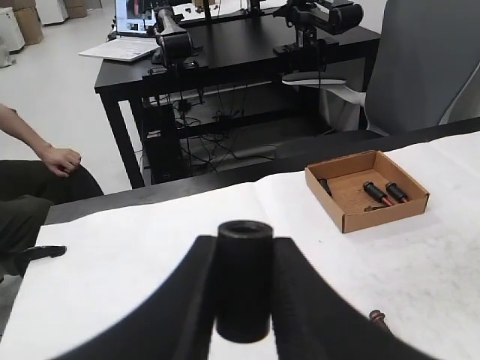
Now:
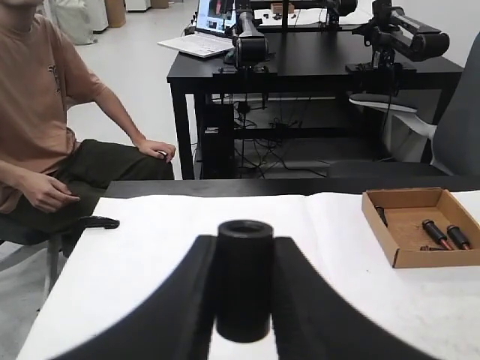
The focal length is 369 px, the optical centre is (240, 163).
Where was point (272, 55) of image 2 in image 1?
[200, 48]
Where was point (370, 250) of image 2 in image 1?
[320, 221]
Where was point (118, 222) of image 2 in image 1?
[64, 248]
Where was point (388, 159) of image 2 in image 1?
[329, 131]
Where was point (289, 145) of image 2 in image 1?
[236, 135]
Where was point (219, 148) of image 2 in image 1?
[165, 150]
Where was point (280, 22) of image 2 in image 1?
[203, 15]
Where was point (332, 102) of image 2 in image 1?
[269, 86]
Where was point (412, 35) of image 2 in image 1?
[328, 10]
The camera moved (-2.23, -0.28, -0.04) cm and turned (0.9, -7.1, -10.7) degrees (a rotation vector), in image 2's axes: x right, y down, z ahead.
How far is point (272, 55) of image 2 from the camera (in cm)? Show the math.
In image 1: (200, 48)
Lens distortion: small
Corrected for the turn = (200, 48) rotated by (-0.9, 7.1, 10.7) degrees = (267, 53)
Disparity in x = 267 − 272 = -5 px, too small to triangulate
Depth ≈ 169.5 cm
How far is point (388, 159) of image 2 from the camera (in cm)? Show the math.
In image 1: (329, 131)
Lens distortion: small
Corrected for the turn = (329, 131) rotated by (-0.9, 7.1, 10.7) degrees = (383, 158)
Disparity in x = 383 − 388 = -5 px, too small to triangulate
Depth ≈ 211.2 cm
